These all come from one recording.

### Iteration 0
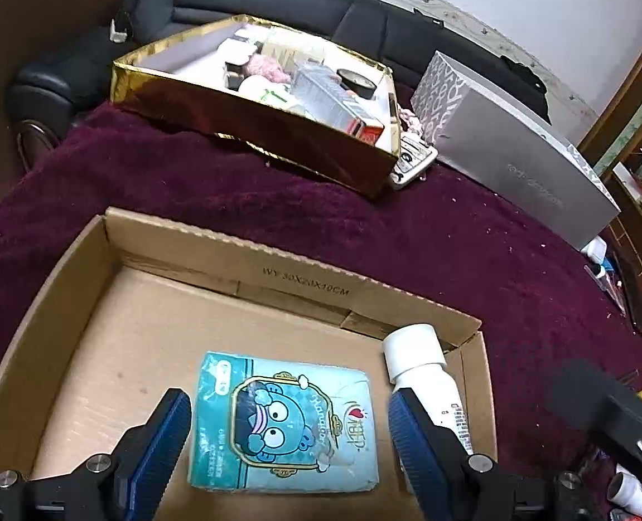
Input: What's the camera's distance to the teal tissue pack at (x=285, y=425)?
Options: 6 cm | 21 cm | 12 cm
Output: 12 cm
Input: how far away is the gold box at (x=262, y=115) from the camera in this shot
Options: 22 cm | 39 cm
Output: 22 cm
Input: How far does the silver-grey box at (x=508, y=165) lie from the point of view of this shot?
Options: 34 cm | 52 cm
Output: 34 cm
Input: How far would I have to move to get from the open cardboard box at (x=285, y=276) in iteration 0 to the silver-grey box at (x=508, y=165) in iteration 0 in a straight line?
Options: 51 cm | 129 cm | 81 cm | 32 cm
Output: 32 cm
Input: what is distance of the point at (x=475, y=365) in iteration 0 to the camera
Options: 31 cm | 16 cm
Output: 16 cm

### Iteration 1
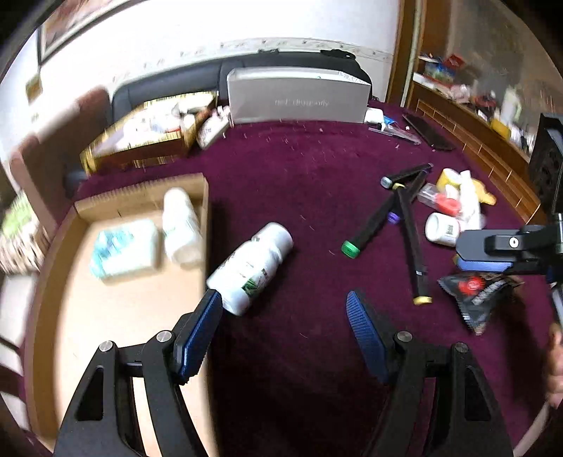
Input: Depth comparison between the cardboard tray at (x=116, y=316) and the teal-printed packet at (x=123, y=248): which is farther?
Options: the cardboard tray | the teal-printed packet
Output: the teal-printed packet
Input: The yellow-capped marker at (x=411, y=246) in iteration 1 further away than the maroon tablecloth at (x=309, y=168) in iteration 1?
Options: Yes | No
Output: No

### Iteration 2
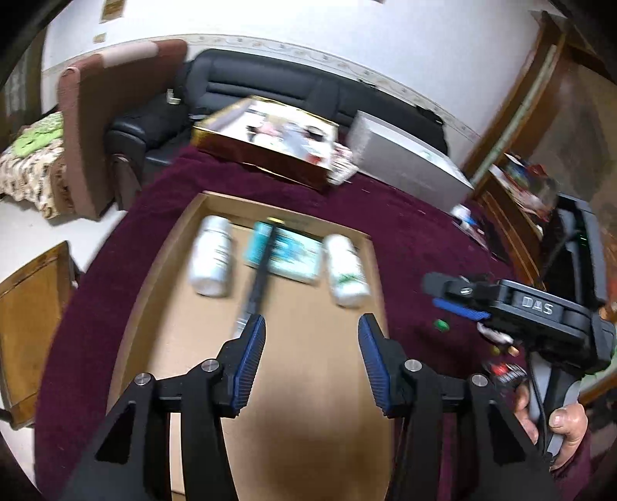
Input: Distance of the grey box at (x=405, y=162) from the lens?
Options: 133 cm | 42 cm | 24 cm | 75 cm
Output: 42 cm

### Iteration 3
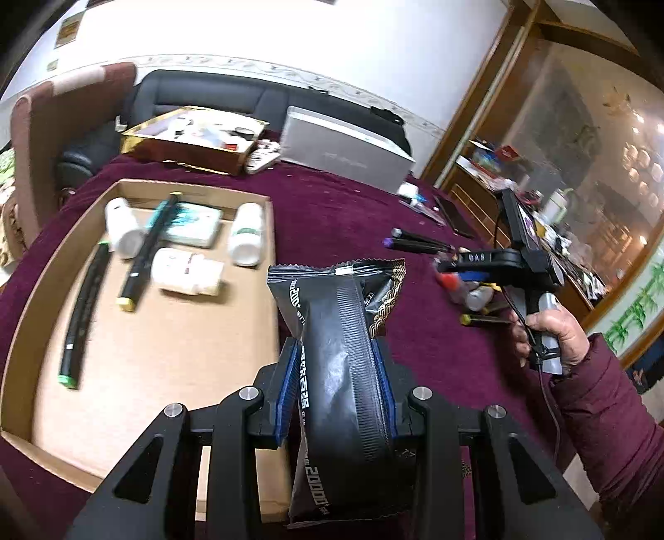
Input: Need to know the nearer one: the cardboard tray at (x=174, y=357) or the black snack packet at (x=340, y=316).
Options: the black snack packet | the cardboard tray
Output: the black snack packet
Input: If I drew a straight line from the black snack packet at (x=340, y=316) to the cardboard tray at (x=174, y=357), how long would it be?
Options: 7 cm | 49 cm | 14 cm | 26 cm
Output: 14 cm
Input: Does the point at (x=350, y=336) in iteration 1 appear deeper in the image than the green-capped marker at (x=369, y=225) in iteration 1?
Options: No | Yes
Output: No
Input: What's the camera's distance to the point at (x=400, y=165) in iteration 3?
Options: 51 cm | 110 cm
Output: 51 cm
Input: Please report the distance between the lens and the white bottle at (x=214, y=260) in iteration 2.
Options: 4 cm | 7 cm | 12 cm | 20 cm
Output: 20 cm
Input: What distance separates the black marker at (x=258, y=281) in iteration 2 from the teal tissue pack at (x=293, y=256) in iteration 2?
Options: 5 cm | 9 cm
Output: 5 cm
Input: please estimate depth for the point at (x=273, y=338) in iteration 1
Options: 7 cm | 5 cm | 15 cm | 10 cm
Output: 15 cm
